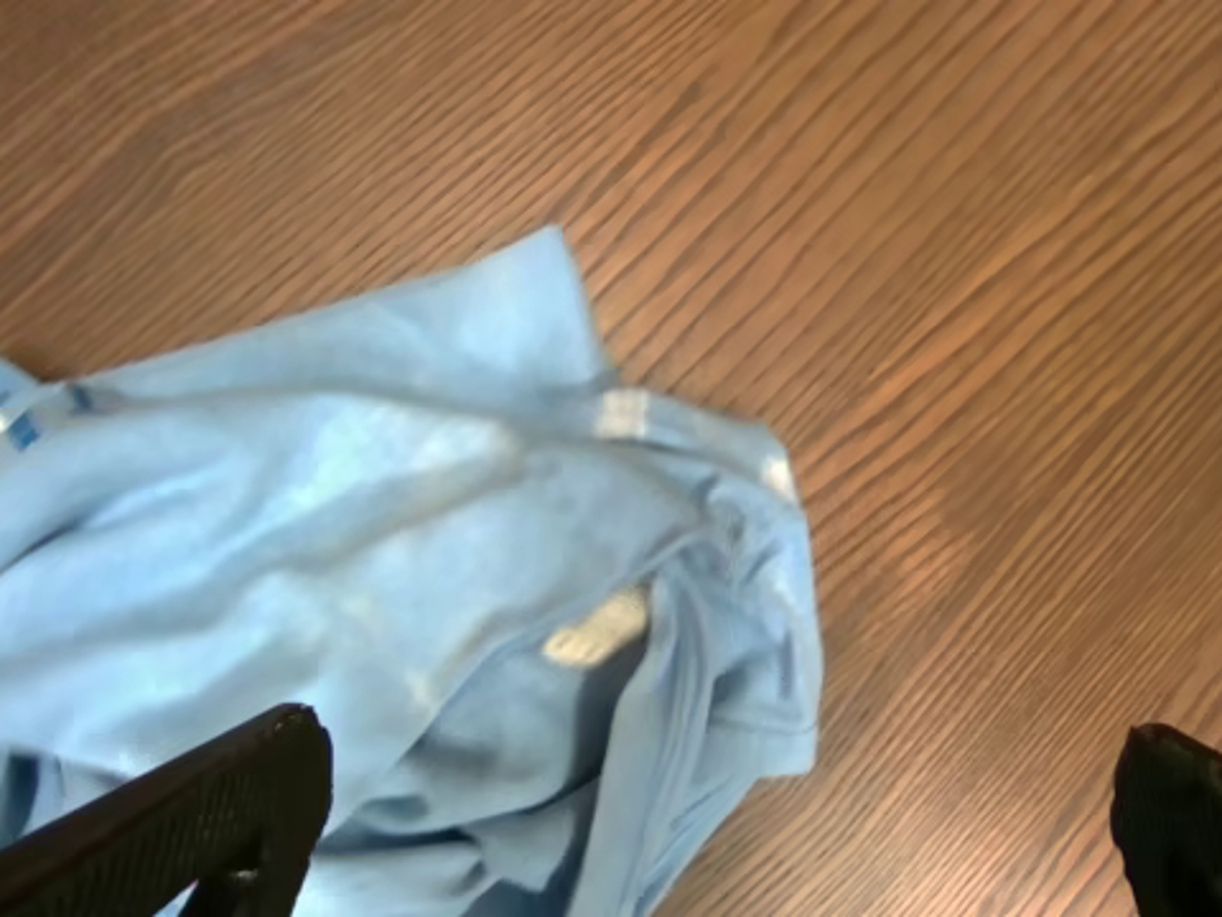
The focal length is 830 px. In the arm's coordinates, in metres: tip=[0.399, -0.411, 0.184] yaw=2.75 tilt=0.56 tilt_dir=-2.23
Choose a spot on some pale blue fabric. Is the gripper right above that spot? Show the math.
Pale blue fabric: at (309, 513)
Going straight down, the gripper lands at: (640, 614)
Offset right in the picture ≈ -0.093 m
Offset up in the picture ≈ 0.029 m
Picture right, in the arm's axes = (cos(yaw), sin(yaw)) = (cos(2.75), sin(2.75)) = (-0.924, 0.382)
Picture up, in the arm's axes = (-sin(yaw), cos(yaw)) = (-0.382, -0.924)
Move = offset right × picture right + offset up × picture up = -0.093 × (-0.924, 0.382) + 0.029 × (-0.382, -0.924) = (0.075, -0.062) m
Target = tip + move = (0.399, -0.411) + (0.075, -0.062) = (0.474, -0.473) m
Length of the move = √(0.075² + (-0.062)²) = 0.097 m
Lined up (within 0.02 m)? 0.097 ≥ 0.02, so no
